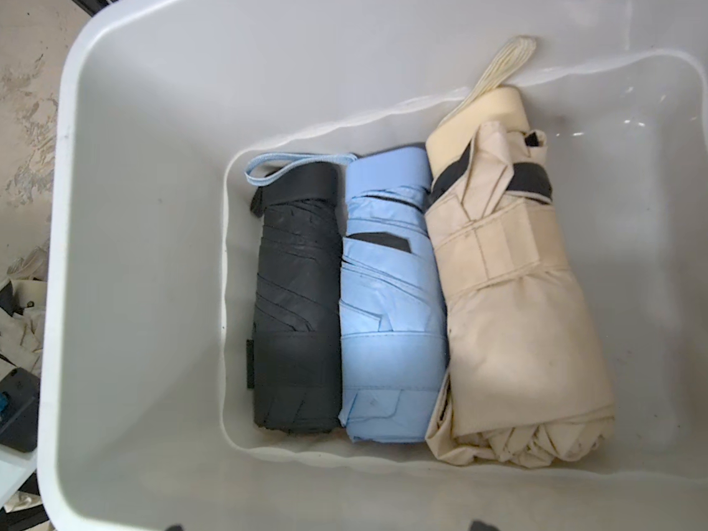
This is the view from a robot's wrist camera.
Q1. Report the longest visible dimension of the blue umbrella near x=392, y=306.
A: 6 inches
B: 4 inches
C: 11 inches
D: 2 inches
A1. A

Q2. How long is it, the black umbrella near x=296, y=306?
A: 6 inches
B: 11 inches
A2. A

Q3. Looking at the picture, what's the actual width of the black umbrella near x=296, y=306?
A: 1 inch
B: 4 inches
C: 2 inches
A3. C

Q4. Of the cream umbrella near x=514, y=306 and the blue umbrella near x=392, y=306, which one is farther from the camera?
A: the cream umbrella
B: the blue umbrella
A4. B

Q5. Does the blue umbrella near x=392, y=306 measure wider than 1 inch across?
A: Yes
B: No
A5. A

